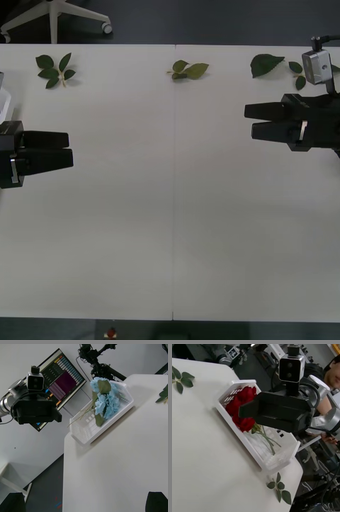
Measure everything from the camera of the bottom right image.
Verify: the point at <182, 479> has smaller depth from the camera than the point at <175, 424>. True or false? True
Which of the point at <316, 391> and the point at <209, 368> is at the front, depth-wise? The point at <316, 391>
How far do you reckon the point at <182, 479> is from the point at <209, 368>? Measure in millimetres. About 629 millimetres
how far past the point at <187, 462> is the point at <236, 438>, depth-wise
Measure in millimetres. About 259 millimetres
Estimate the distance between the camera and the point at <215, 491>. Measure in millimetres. About 528 millimetres
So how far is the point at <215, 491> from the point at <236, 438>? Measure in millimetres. About 280 millimetres
